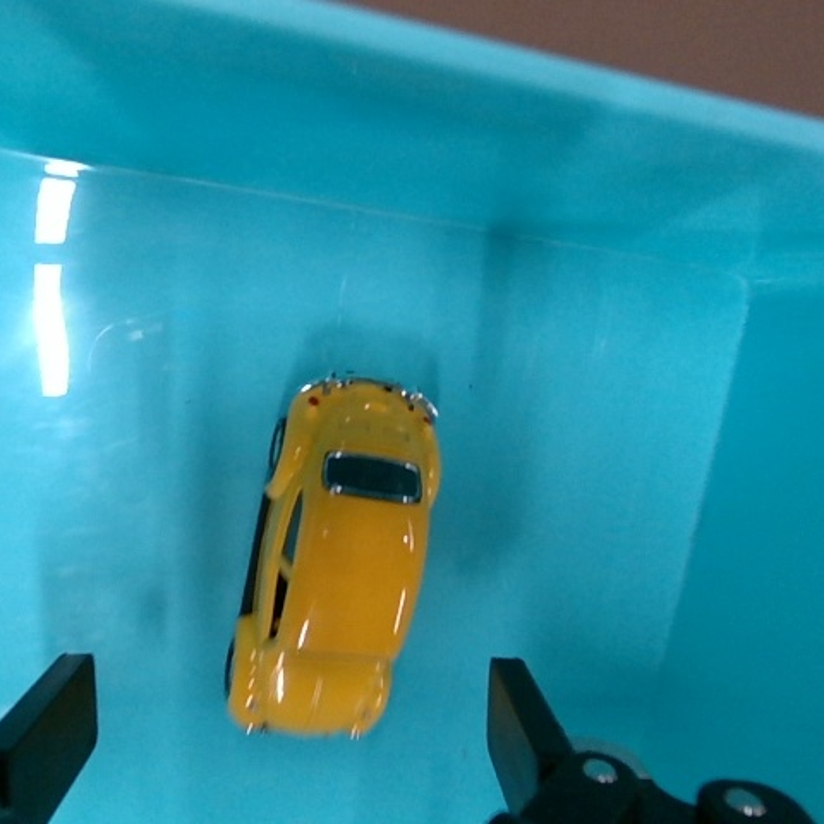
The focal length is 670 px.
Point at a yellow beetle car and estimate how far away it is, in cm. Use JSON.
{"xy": [335, 557], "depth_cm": 16.3}
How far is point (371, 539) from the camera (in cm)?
16.3
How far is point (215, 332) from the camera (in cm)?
18.7
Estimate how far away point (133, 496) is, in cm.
19.1
